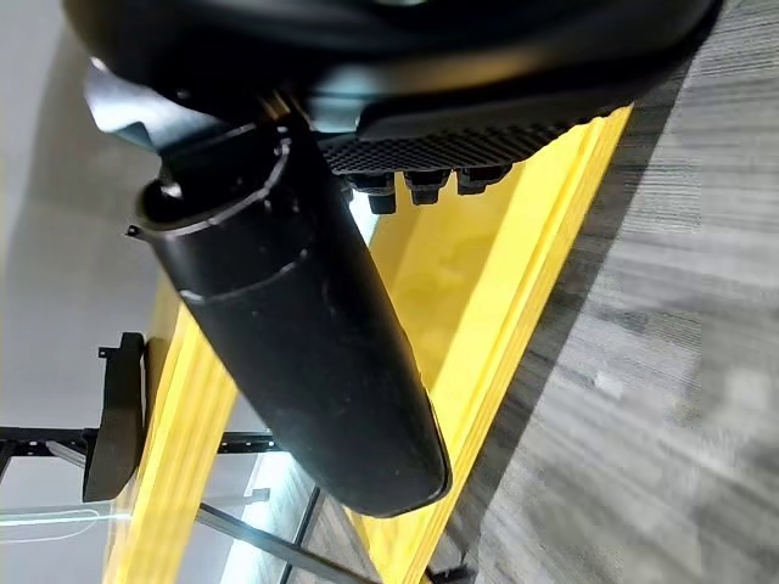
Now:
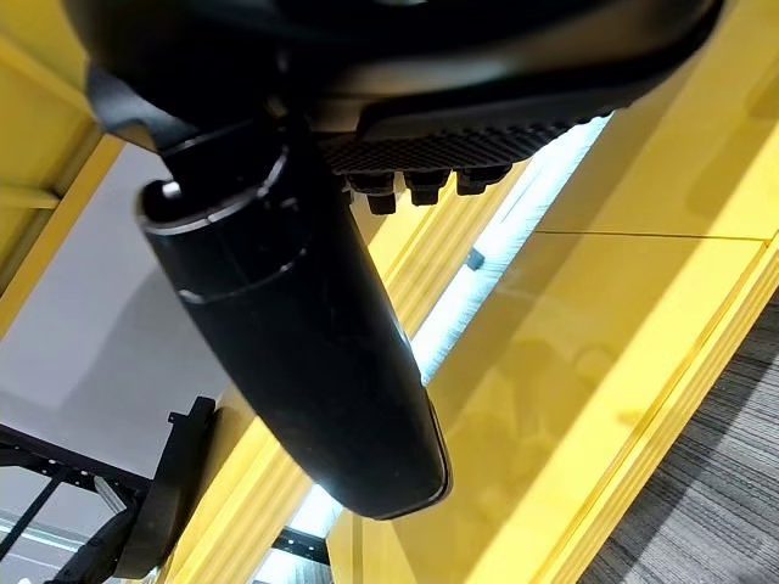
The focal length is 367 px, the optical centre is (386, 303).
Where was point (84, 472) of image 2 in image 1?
[33, 442]
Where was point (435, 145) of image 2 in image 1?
on the gripper
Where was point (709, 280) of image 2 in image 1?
hidden
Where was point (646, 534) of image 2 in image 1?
[559, 338]
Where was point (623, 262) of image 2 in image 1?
hidden
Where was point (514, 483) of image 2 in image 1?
[443, 325]
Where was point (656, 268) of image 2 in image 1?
hidden
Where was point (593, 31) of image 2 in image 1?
on the gripper
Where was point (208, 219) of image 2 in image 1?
on the gripper
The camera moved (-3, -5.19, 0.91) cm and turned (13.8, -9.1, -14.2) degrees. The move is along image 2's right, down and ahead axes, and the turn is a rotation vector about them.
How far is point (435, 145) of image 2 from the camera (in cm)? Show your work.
In image 1: it moves with the camera, so can't triangulate
Estimated depth: about 6.5 cm
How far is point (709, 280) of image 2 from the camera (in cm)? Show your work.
In image 1: hidden, so can't triangulate
Estimated depth: about 42.0 cm
